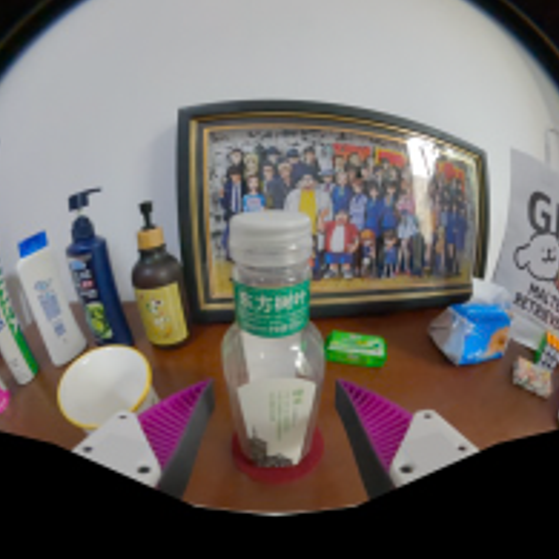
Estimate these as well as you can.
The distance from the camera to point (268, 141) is 336 mm.
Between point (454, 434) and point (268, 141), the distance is 391 mm.
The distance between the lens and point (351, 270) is 396 mm.
